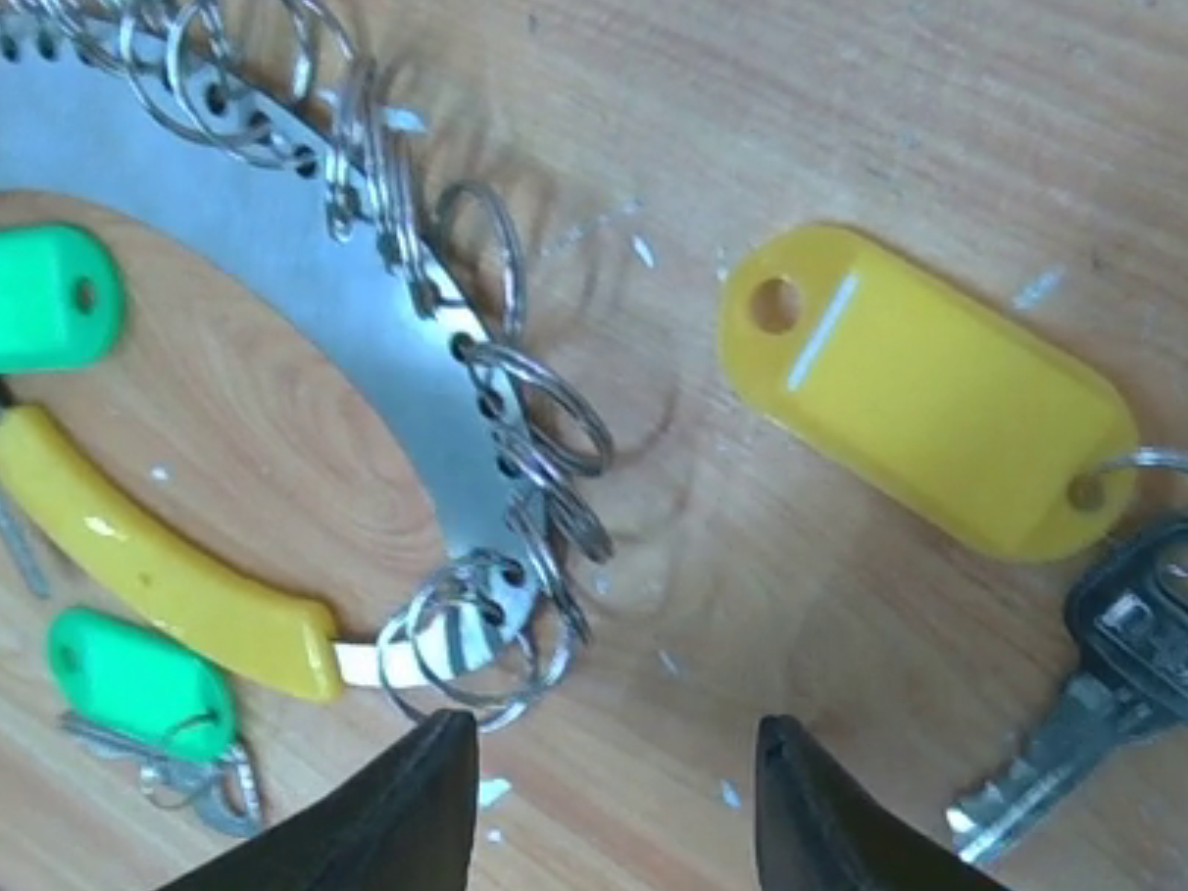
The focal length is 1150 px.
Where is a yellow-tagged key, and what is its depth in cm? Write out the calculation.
Location: (883, 366)
Edge pixels: (730, 276), (1121, 511)
Size in pixels = sqrt((1121 - 730)^2 + (511 - 276)^2) = 456 px
Real size: about 5.0 cm
Distance from the camera = focal length * real size / size in pixels = 1150 * 5.0 / 456 = 12.6 cm
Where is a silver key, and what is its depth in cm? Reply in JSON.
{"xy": [1163, 663], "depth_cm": 12.5}
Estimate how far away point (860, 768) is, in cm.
15.1
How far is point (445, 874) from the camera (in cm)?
12.9
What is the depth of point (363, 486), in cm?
17.1
